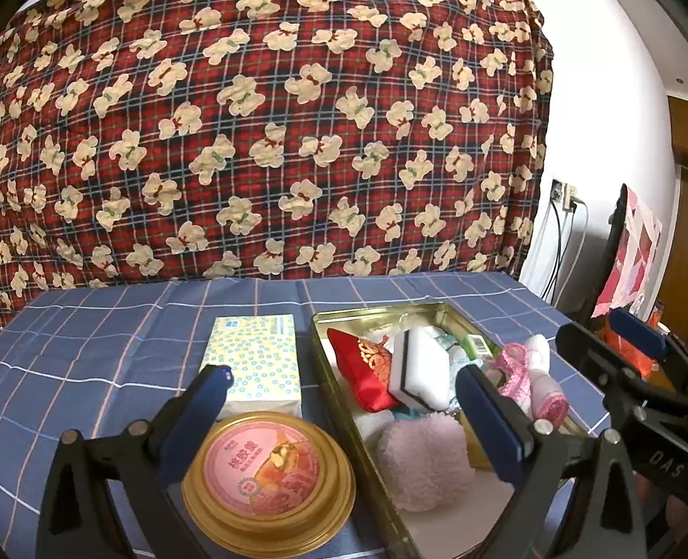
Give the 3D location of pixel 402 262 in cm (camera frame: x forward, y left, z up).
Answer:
(61.3, -12.9, 3.8)

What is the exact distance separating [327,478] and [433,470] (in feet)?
0.244

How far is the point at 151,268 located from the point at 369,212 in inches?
17.17

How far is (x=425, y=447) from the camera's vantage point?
0.169 metres

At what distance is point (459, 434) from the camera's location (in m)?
0.177

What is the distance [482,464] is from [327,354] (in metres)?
0.191

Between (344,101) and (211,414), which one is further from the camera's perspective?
(344,101)

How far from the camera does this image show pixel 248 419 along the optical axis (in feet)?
0.591

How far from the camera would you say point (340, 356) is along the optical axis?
218 millimetres

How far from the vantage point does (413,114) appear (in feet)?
1.543

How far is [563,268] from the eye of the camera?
2.396ft

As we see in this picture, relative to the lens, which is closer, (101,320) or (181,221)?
(101,320)

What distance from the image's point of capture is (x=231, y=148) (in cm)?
39.6

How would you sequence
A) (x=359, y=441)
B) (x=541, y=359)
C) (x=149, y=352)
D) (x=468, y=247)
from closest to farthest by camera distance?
(x=359, y=441)
(x=541, y=359)
(x=149, y=352)
(x=468, y=247)

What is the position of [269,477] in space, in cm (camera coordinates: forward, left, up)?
(14.0, 4.6, -12.2)

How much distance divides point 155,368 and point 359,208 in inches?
17.22

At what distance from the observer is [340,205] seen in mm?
517

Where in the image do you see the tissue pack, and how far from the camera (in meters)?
(256, 364), 0.234 meters
